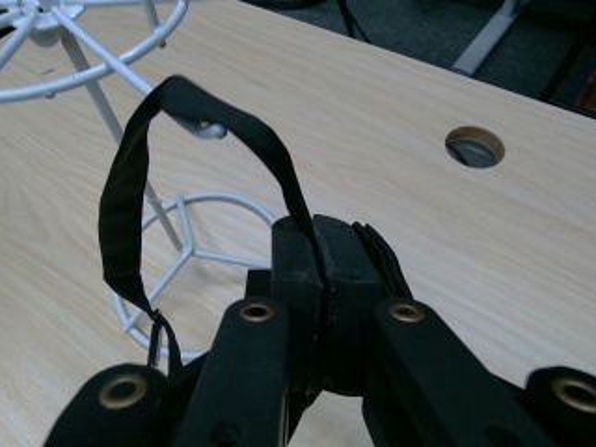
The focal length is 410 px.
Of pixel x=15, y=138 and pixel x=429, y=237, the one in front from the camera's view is pixel x=429, y=237.
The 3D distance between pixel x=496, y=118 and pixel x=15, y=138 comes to 46.2 centimeters.
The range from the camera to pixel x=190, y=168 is 35.6 centimeters.
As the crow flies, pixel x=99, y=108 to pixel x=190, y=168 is 18.2 centimeters.
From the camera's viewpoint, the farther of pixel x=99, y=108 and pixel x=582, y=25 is pixel x=582, y=25.
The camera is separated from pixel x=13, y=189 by 35.0 centimeters.
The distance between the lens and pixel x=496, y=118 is 38.0 centimeters.
